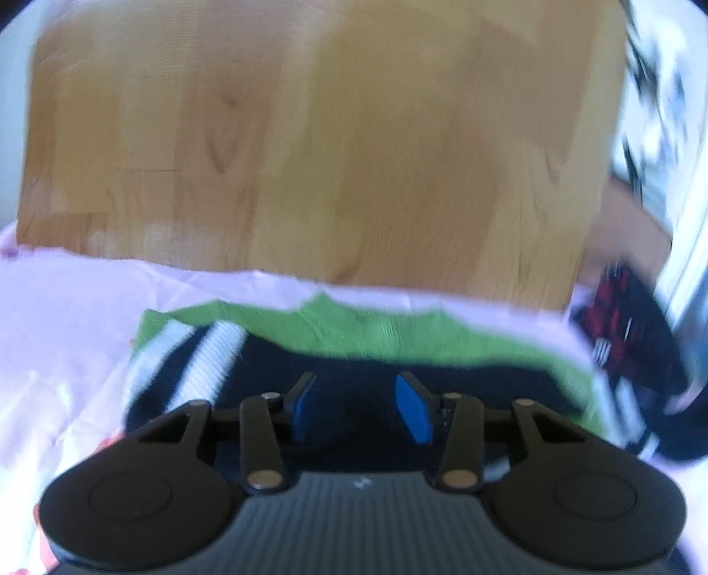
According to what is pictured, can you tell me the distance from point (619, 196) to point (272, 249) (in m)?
0.497

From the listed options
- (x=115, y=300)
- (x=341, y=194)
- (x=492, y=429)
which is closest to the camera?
(x=492, y=429)

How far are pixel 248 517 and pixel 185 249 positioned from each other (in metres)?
0.329

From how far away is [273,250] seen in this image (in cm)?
33.7

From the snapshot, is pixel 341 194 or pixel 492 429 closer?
pixel 492 429

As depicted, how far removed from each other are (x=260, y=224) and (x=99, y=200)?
19.0 centimetres

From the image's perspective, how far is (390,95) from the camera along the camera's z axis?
0.906ft

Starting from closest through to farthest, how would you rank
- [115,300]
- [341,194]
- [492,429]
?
[492,429] → [115,300] → [341,194]

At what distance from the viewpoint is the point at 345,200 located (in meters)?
0.326

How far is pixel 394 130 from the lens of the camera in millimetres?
296

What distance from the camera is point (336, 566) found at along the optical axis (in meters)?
0.038

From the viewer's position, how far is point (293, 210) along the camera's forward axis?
32.2cm

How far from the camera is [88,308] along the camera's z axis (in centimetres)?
21.0

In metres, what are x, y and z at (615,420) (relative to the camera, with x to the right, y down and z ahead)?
(0.230, 0.106, 0.228)

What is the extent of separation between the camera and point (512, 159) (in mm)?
321

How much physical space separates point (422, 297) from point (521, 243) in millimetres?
141

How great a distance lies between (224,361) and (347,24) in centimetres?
30.4

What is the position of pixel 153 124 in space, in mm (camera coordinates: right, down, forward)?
(-206, -176, 243)

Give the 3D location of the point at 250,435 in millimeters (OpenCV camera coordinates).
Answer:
(-29, 33, 77)

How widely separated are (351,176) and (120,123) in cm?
25.2

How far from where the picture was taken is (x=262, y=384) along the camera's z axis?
0.182 m
